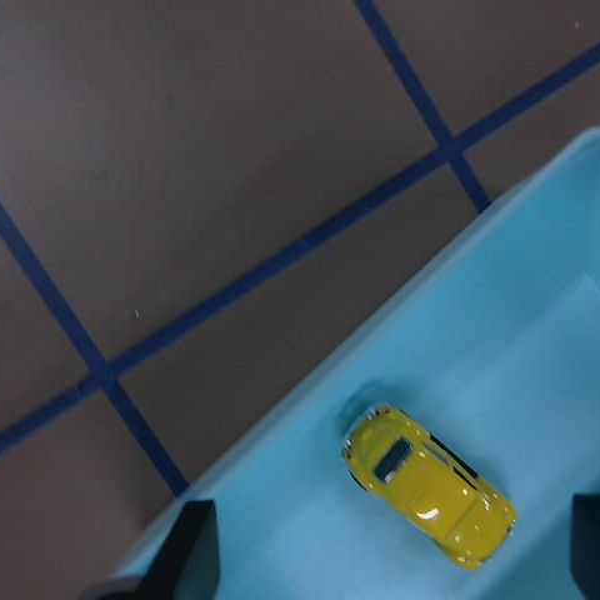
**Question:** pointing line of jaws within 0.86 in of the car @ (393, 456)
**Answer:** No.

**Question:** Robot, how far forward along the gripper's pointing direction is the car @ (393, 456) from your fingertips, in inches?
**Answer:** Close to 6 in.

